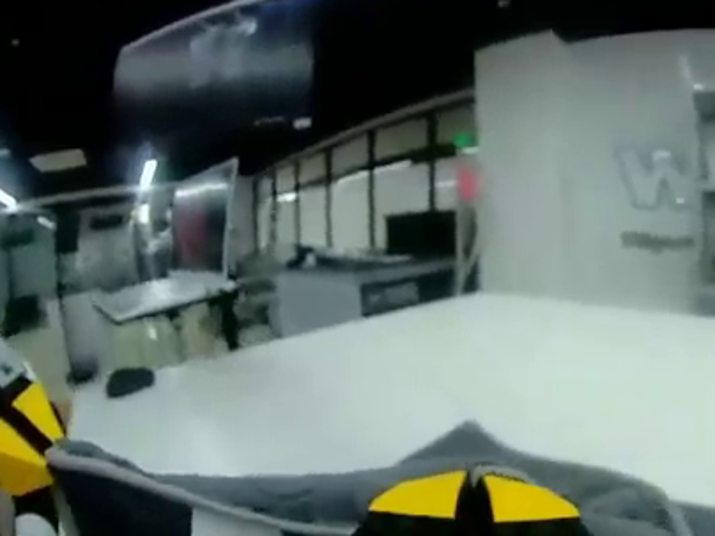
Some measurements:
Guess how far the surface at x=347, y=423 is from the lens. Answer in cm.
39.4 cm
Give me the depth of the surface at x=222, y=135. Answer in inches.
28.5 in
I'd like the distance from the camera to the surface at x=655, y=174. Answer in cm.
189.5 cm
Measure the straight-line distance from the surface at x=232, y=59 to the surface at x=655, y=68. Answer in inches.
108.3 in
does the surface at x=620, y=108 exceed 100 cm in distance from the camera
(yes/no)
yes
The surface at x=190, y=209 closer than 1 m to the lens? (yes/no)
yes
